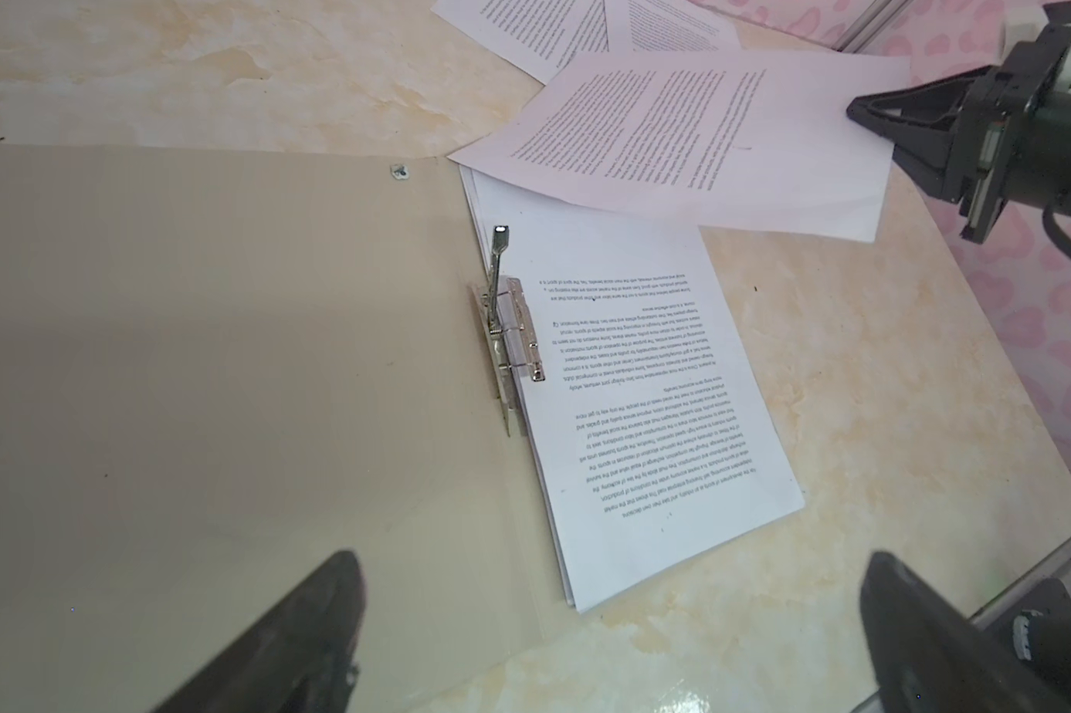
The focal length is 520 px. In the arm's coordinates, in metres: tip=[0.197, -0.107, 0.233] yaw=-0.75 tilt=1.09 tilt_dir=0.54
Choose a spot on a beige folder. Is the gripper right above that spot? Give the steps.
Beige folder: at (191, 396)
Where the gripper would land: (400, 614)
Error right in the picture ≈ -0.118 m
Error up in the picture ≈ 0.088 m
Picture right, in the arm's axes = (cos(yaw), sin(yaw)) = (cos(-0.75), sin(-0.75)) = (0.732, -0.682)
Picture up, in the arm's axes = (-sin(yaw), cos(yaw)) = (0.682, 0.732)
Move = error right · picture right + error up · picture up = -0.118 · (0.732, -0.682) + 0.088 · (0.682, 0.732) = (-0.026, 0.145) m
Goal = tip + move = (0.197, -0.107) + (-0.026, 0.145) = (0.171, 0.038) m
Distance to move = √((-0.026)² + 0.145²) = 0.147 m
Lined up (within 0.02 m)? 0.147 ≥ 0.02, so no
